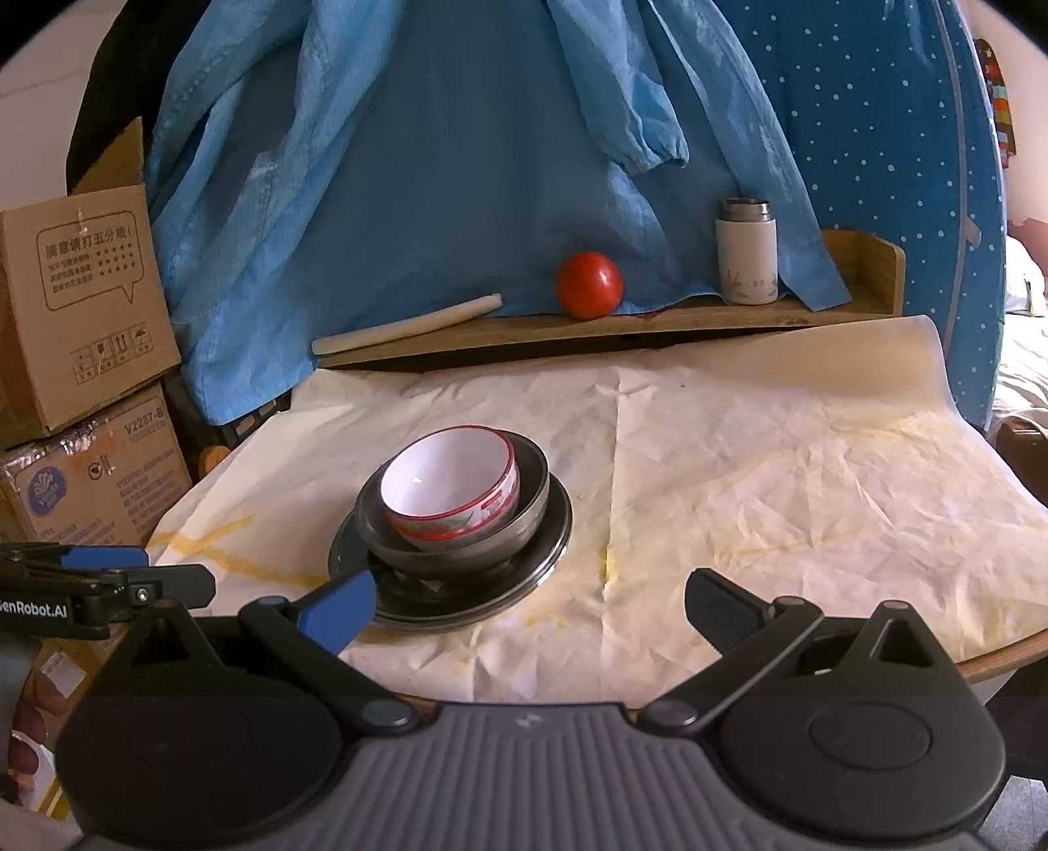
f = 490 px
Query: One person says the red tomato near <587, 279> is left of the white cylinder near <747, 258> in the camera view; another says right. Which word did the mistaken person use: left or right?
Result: right
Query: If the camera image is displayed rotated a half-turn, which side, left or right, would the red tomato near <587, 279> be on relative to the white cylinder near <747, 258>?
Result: right
